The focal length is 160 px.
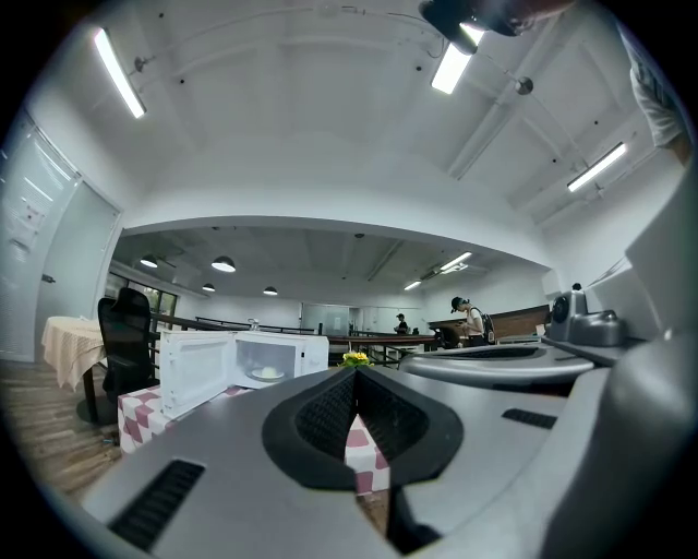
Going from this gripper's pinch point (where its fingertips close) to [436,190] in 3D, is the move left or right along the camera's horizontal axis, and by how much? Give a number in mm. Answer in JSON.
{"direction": "right", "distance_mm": 1238}

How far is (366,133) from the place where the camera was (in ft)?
6.16

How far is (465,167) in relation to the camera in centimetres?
192.2

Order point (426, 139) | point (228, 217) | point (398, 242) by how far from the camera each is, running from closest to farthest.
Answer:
1. point (228, 217)
2. point (426, 139)
3. point (398, 242)

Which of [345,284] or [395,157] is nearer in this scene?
[395,157]

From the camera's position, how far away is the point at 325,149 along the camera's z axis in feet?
6.47

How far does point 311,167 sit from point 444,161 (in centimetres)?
208.3

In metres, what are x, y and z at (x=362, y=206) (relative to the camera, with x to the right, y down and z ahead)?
(0.134, -0.866, 1.782)

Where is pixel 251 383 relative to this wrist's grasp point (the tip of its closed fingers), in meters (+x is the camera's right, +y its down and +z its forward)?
(-0.442, 0.389, 0.481)

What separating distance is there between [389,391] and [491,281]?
5.61 meters

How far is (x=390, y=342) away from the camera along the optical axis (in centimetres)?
142.8

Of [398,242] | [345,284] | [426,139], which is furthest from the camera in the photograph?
[345,284]

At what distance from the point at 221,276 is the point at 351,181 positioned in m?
5.83

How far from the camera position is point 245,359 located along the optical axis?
2.483 ft

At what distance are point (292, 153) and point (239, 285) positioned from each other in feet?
16.28

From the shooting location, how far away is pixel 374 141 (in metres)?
1.97

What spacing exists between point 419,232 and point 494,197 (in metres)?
2.18

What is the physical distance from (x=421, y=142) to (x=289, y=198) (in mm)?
2077

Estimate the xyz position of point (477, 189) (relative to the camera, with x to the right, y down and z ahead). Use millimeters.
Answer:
(2194, -1623, 2230)

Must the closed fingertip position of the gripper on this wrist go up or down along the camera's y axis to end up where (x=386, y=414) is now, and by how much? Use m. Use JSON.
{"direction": "down", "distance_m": 0.019}

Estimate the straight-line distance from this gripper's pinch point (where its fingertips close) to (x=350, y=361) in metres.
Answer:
0.90

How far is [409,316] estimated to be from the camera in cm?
559.1

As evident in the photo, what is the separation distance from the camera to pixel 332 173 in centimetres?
188.5

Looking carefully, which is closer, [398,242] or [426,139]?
[426,139]

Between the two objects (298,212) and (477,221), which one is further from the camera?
(477,221)

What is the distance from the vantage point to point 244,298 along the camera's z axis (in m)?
5.18

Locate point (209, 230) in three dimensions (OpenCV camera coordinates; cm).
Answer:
(-357.1, -131.4, 333.7)
